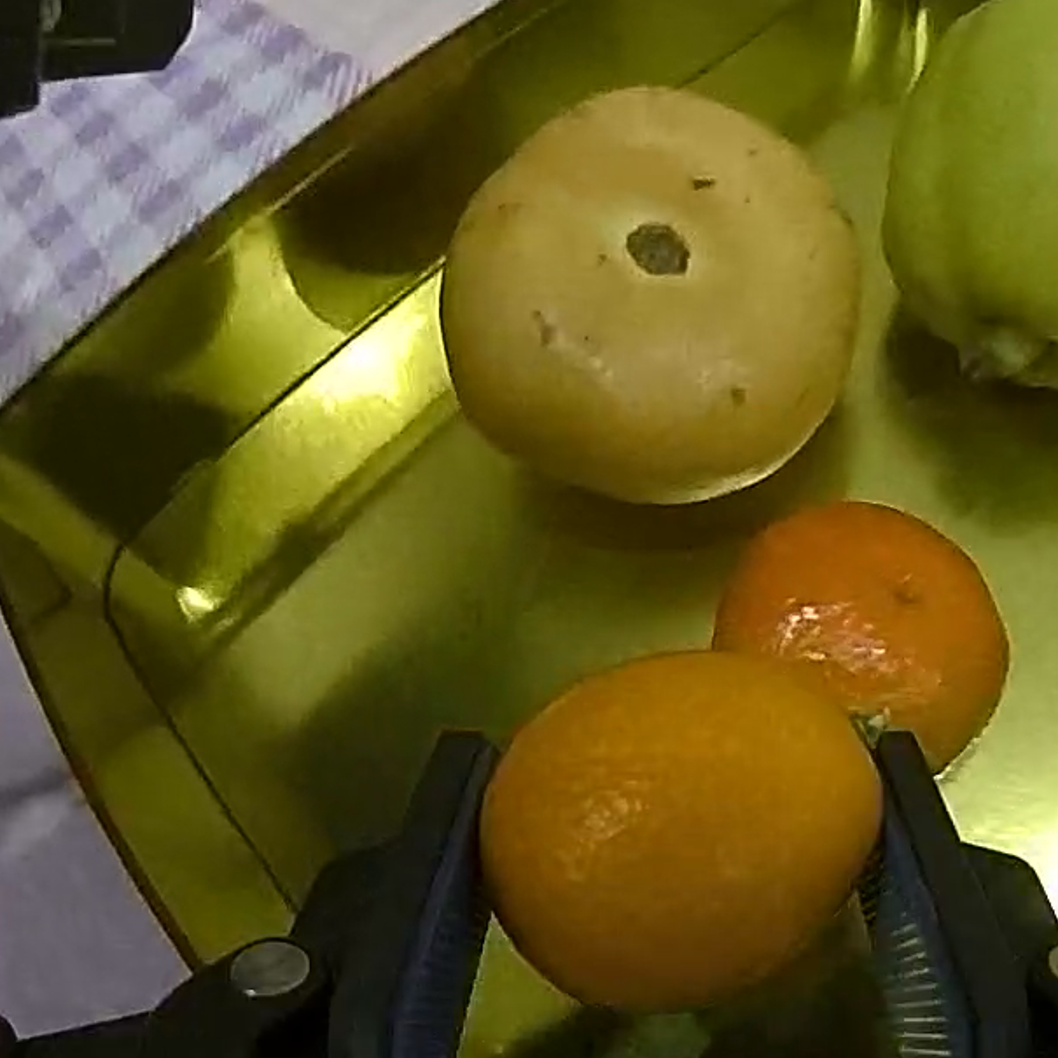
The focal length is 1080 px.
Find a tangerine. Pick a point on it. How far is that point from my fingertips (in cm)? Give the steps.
Where the fingertips would meet: at (680, 782), depth ≈ 12.9 cm
Tangerine: at (864, 619), depth ≈ 13.7 cm
Ahead = object depth - fingertip depth = 13.7 - 12.9 = 0.8 cm
Right of the fingertips ≈ 2.4 cm
Down from the fingertips ≈ -1.9 cm
Straight-line distance = sqrt(ahead^2 + right^2 + down^2) = sqrt(0.8^2 + 2.4^2 + (-1.9)^2) = 3.2 cm
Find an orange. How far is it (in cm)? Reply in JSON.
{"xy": [681, 828], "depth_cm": 9.6}
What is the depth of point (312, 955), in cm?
7.7
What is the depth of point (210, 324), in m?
0.18
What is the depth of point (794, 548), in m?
0.14
